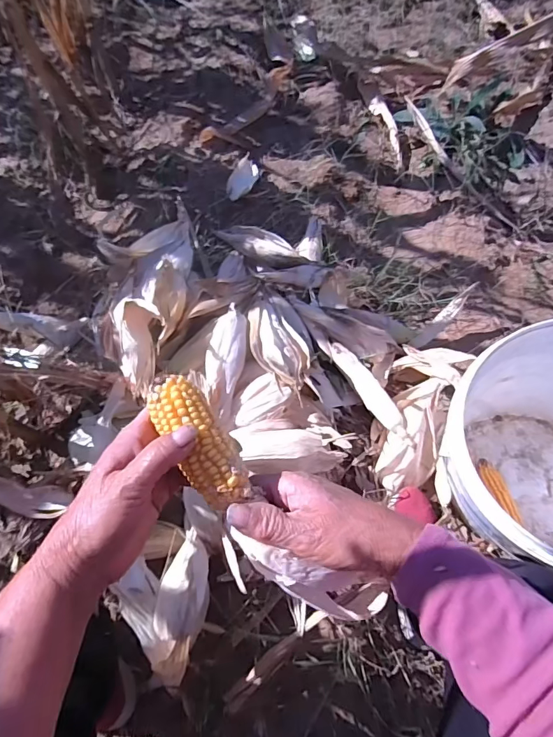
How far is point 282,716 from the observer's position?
652 millimetres

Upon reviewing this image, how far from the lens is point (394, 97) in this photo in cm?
130.8

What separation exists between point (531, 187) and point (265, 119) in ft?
2.52

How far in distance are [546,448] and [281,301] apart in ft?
1.94

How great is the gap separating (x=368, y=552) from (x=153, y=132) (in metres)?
1.26

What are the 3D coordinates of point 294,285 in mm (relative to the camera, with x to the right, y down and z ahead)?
(40, -181, 927)

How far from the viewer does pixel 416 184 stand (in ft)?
3.78

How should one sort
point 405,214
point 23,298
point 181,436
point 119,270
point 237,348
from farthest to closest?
point 405,214, point 23,298, point 119,270, point 237,348, point 181,436

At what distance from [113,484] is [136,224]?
3.023 feet

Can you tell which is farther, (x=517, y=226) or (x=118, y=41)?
(x=118, y=41)

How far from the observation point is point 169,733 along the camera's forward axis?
2.069 ft

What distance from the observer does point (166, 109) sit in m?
1.16

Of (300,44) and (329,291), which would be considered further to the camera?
(300,44)

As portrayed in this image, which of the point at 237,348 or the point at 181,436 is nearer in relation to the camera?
the point at 181,436

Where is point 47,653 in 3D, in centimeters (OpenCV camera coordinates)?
(-13.1, 16.3, 24.3)

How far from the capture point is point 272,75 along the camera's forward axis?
1.28m

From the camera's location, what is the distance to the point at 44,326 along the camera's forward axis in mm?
934

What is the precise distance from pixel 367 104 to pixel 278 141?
0.32m

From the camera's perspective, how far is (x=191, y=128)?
3.737 feet

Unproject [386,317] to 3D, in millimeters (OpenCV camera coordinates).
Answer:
(243, -112, 941)

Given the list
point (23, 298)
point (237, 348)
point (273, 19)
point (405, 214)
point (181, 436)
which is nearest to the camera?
point (181, 436)

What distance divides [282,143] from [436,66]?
0.52m

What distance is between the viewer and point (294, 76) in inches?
50.48
